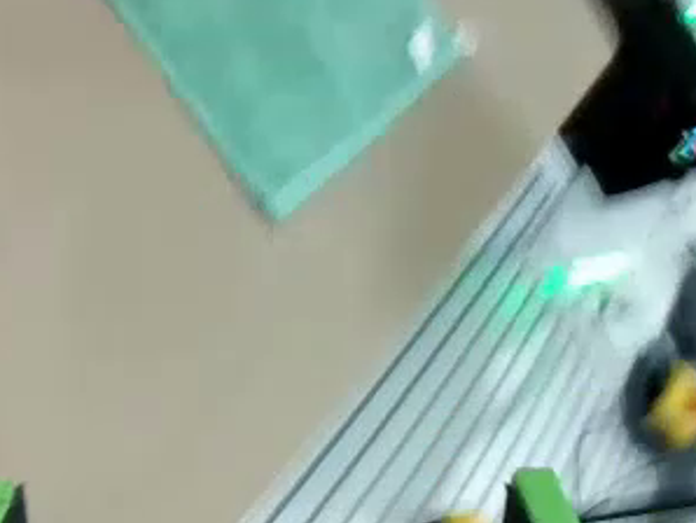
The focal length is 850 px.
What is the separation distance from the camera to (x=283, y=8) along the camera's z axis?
64.6 cm

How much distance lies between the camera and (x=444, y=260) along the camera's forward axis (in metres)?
0.69

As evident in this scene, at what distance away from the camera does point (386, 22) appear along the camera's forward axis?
739 millimetres

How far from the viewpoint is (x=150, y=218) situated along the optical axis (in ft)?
1.65

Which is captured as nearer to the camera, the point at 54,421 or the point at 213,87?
the point at 54,421

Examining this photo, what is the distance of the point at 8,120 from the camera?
452mm

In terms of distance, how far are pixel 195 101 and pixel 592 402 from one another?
2.311 ft

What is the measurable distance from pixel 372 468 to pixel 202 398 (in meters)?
0.30

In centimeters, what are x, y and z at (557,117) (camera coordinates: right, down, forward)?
(23.3, -15.8, 91.2)

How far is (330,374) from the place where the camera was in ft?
1.86

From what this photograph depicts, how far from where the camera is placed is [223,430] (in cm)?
49.5

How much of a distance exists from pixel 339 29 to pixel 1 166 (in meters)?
0.34

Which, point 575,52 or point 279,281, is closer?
point 279,281

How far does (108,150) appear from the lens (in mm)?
496

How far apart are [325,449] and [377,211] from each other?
218 mm

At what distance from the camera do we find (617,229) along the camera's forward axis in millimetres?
1025

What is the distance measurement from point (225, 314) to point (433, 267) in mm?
214

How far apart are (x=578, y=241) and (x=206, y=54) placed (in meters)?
0.64

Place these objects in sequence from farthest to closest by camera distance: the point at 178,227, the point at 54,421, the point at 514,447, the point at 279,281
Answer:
1. the point at 514,447
2. the point at 279,281
3. the point at 178,227
4. the point at 54,421

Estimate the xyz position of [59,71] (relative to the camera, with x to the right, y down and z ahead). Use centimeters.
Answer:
(-17.4, -11.6, 48.6)

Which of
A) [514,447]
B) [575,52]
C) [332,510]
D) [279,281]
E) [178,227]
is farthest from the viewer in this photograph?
[575,52]

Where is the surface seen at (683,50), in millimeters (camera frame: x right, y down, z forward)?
(809, -500, 1886)

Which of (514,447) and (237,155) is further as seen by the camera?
(514,447)
